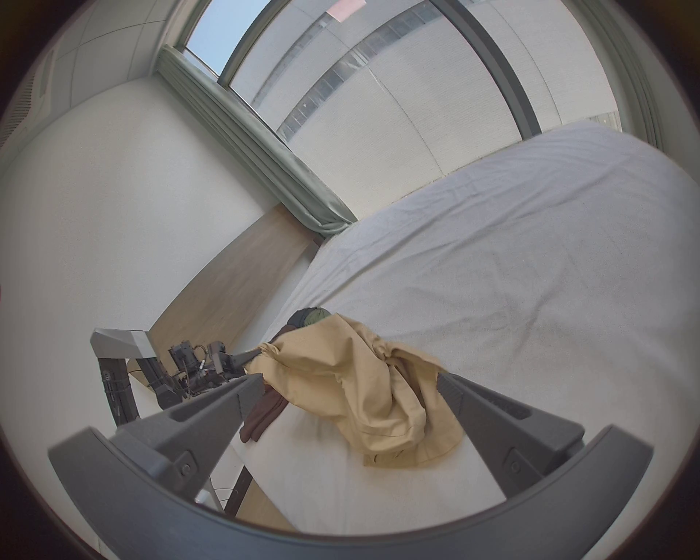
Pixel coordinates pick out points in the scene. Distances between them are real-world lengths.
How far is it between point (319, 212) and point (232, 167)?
0.797 meters

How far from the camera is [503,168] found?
0.572 metres

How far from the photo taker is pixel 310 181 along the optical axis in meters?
1.223

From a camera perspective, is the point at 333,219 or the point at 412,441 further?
the point at 333,219

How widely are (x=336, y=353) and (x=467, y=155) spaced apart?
1305mm

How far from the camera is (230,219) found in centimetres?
111.0

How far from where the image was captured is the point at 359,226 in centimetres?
123.4

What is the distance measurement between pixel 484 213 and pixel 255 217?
4.451ft

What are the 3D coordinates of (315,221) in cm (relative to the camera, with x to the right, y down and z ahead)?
(-25.2, -44.1, 135.9)

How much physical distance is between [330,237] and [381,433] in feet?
4.593

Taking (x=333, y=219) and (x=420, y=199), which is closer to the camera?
(x=420, y=199)

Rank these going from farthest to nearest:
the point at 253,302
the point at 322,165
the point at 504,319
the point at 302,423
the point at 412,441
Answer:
the point at 322,165, the point at 253,302, the point at 302,423, the point at 504,319, the point at 412,441

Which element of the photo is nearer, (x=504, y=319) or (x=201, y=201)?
(x=504, y=319)

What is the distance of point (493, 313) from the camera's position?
0.951ft

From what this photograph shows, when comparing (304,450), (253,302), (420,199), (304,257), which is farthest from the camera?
(304,257)

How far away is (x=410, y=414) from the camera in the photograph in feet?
0.666

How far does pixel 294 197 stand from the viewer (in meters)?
1.277

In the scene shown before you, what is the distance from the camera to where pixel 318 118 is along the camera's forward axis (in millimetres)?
1014

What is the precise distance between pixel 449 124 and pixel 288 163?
1.063 metres

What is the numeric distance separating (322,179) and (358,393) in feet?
4.691

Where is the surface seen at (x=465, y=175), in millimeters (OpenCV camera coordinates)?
(567, -516, 767)

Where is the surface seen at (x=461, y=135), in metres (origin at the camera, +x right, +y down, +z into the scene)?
(0.665, -0.861, 0.845)

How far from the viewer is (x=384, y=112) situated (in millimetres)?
900
